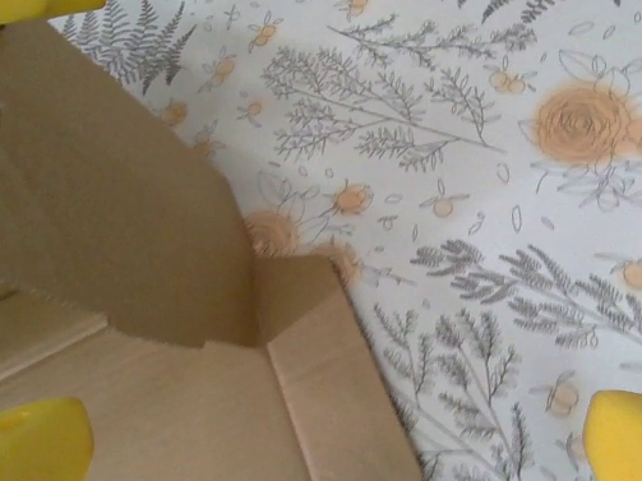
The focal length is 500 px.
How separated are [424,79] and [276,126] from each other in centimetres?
8.9

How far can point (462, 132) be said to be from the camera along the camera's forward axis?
25.6cm

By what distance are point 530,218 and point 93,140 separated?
0.613 feet

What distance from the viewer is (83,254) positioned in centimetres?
14.7

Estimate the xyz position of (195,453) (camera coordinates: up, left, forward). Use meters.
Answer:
(-0.104, 0.061, 0.245)

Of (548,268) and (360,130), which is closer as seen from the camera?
(548,268)

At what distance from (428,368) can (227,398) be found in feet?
0.327

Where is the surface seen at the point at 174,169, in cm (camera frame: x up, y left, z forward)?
(3.1, 6.4, 21.9)

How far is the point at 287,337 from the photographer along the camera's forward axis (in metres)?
0.249

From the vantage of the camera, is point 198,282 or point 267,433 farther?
point 267,433

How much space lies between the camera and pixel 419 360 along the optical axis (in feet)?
0.743

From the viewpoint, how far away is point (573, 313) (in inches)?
8.37

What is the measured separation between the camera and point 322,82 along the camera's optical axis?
0.963 ft

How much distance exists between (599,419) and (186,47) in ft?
1.084

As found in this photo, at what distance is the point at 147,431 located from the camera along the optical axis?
0.256 metres

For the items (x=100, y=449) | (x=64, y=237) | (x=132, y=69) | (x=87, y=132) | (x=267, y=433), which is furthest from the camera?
(x=132, y=69)

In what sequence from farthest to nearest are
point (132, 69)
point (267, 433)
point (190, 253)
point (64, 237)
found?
point (132, 69), point (267, 433), point (190, 253), point (64, 237)

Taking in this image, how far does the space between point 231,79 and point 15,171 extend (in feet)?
0.684

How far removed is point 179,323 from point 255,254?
0.085 metres

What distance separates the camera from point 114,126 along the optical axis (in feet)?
0.595

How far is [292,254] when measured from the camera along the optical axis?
264 mm

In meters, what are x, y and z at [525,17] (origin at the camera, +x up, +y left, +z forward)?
(0.122, -0.112, 0.266)

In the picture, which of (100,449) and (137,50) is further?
(137,50)
